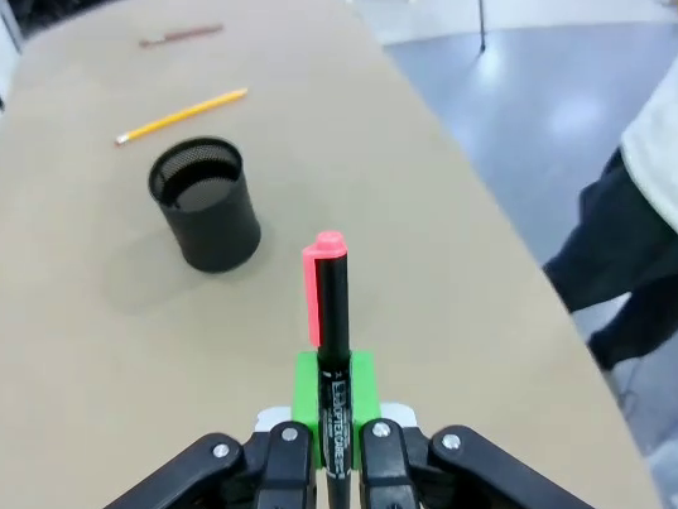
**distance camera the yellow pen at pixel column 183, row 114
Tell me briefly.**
545 mm.

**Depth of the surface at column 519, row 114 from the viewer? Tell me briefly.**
1958 mm.

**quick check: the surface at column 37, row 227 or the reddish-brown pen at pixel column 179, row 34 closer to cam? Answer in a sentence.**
I'd say the surface at column 37, row 227.

